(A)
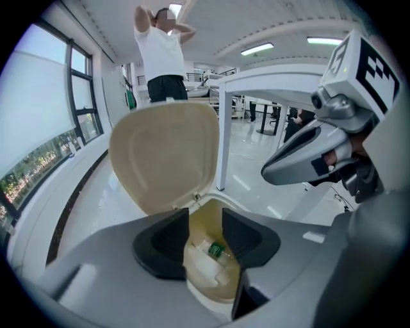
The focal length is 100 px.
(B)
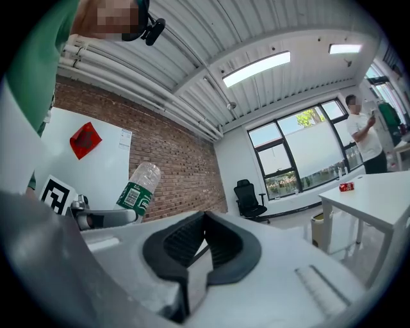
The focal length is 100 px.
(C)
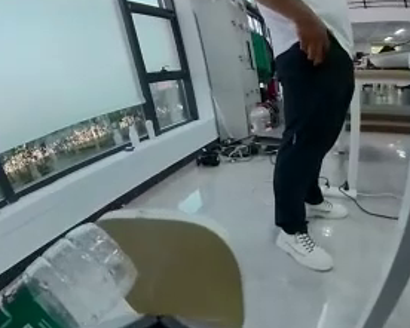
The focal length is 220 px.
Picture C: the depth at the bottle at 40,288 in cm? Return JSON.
{"estimate_cm": 9.8}

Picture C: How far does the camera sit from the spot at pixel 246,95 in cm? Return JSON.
{"estimate_cm": 293.1}

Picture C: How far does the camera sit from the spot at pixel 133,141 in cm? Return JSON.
{"estimate_cm": 216.2}

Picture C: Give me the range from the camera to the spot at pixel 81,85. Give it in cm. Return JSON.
{"estimate_cm": 178.9}

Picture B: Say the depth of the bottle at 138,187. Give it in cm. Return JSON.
{"estimate_cm": 17.3}

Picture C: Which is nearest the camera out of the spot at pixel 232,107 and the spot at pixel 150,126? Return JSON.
{"estimate": "spot at pixel 150,126"}

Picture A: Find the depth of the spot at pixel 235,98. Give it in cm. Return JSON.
{"estimate_cm": 387.6}

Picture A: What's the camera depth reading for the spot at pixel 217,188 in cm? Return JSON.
{"estimate_cm": 81.7}

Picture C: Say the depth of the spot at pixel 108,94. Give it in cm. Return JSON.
{"estimate_cm": 206.0}

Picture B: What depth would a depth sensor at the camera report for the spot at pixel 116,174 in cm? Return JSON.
{"estimate_cm": 38.4}

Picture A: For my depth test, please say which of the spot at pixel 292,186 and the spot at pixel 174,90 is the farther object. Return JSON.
{"estimate": "spot at pixel 292,186"}

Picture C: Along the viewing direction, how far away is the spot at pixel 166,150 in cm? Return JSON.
{"estimate_cm": 232.4}

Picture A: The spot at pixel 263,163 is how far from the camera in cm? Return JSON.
{"estimate_cm": 111.7}

